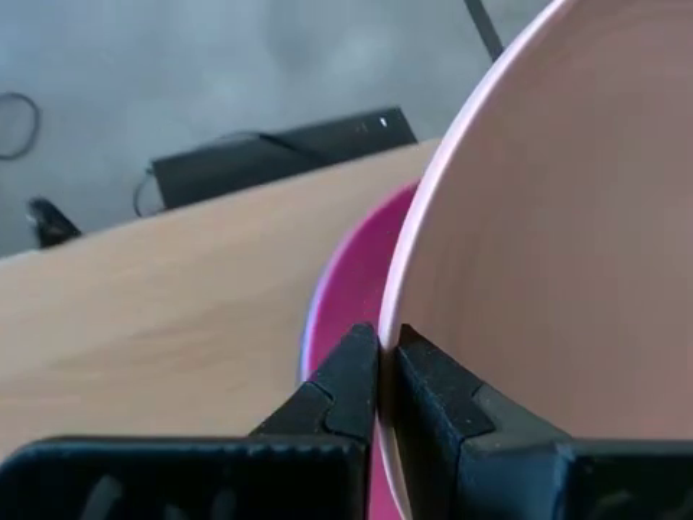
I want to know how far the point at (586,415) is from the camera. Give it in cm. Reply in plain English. Maybe 14.2 cm.
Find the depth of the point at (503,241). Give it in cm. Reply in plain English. Roughly 11.8 cm from the viewpoint.
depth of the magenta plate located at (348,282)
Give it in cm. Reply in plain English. The camera is 18.8 cm from the magenta plate located at (348,282).
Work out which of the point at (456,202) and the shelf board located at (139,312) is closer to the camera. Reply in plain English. Looks like the point at (456,202).
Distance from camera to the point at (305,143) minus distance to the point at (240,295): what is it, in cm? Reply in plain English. The point at (305,143) sits 58.2 cm further back.
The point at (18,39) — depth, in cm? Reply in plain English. Around 123.7 cm.
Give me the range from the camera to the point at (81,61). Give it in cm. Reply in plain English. Roughly 126.9 cm.
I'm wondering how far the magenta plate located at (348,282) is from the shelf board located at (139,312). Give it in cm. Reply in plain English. About 9.6 cm, straight-line.
